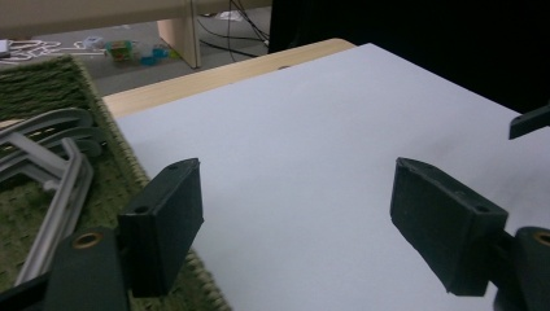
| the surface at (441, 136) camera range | 17.3 in. |
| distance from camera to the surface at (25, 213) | 10.6 in. |
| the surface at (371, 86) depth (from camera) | 20.9 in. |
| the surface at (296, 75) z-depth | 20.9 in. |
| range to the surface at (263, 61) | 23.4 in. |
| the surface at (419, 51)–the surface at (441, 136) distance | 30.6 in. |
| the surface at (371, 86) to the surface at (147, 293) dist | 21.0 in. |
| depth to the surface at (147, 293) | 2.8 in. |
